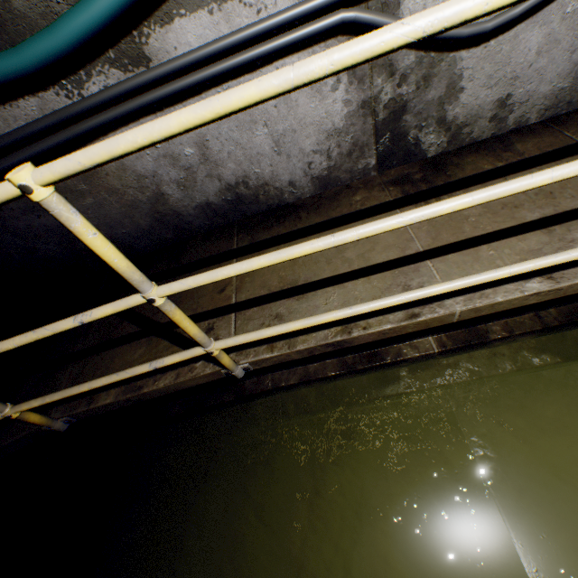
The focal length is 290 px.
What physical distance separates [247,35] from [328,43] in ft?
1.58

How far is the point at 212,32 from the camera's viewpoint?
1.60 m

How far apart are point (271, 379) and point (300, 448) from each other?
0.55m

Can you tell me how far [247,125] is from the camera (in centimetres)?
199

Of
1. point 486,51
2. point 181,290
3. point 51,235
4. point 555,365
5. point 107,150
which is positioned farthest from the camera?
point 51,235

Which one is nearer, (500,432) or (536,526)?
(536,526)

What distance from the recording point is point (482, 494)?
1.76 metres

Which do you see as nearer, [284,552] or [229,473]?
[284,552]

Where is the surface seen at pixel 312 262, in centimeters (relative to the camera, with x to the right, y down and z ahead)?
(16, -18, 199)

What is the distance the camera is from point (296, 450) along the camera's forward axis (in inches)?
87.2

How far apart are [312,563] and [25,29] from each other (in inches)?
134

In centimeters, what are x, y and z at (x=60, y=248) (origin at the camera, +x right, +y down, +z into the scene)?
(-194, -34, 246)

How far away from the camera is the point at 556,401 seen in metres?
1.93

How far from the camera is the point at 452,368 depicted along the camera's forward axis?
2.12 m

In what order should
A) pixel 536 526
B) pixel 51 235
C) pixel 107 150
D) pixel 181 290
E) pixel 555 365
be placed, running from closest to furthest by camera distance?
1. pixel 107 150
2. pixel 181 290
3. pixel 536 526
4. pixel 555 365
5. pixel 51 235

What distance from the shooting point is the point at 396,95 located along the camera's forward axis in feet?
6.39

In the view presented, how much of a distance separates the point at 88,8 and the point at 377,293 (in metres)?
2.02

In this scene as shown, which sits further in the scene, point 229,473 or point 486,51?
point 229,473

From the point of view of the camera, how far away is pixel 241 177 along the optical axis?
2275 mm

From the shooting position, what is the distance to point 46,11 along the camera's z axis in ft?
4.76

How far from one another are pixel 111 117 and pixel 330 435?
8.56 ft

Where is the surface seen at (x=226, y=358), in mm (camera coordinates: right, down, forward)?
(-339, 373, 1559)

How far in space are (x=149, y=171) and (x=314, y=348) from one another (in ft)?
5.77
